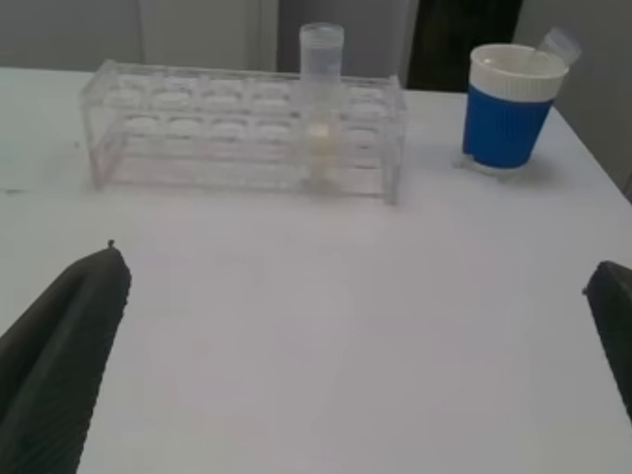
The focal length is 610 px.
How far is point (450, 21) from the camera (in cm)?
259.9
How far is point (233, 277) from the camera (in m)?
0.40
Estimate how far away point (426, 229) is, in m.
0.45
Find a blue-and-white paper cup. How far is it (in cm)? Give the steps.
Pixel: (517, 73)
Edges: (510, 167), (521, 45)
Size in pixels = √((521 − 510)² + (167 − 45)²) = 122 px
Real size ≈ 10.2 cm
Distance = focal length × real size ÷ size in pixels = 610 × 10.2 ÷ 122 = 51.0 cm
